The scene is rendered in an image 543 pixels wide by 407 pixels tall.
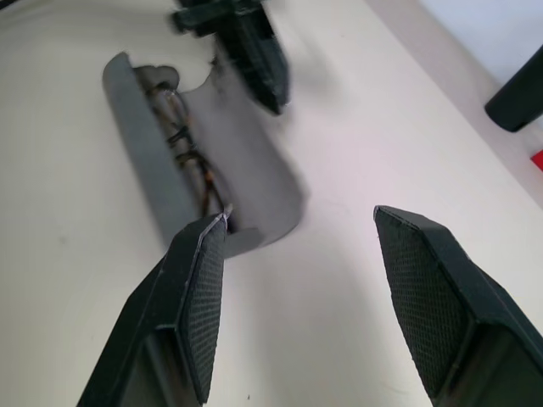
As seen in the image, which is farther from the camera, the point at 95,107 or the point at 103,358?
the point at 95,107

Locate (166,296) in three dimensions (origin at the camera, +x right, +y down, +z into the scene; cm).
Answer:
(-1.9, 1.8, 6.3)

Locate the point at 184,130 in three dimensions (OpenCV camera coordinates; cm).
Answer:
(-6.0, -5.3, 24.1)

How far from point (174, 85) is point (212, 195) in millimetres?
109

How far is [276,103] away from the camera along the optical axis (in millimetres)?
242

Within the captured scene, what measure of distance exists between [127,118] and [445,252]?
0.756ft

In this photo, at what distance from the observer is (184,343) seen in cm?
6.1

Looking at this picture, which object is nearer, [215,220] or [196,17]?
[215,220]

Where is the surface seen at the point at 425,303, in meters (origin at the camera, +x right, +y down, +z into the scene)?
(0.034, 0.022, 0.071)

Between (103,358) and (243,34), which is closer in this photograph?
(103,358)

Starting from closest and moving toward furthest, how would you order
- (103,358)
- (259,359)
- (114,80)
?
(103,358) < (259,359) < (114,80)

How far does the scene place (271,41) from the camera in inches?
9.08

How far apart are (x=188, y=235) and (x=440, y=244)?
56 millimetres

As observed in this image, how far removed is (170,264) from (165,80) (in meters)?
0.241

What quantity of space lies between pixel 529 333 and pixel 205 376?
2.42 inches

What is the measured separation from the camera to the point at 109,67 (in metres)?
0.245

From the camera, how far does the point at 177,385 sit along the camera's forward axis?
63mm

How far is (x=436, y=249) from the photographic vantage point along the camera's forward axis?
0.070 metres

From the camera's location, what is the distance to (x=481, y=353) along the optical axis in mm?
59

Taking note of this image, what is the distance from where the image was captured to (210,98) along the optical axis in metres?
0.275

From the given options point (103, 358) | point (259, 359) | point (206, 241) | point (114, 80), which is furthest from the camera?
point (114, 80)

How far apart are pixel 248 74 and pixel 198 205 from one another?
0.321 feet

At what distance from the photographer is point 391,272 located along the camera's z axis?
0.091 meters
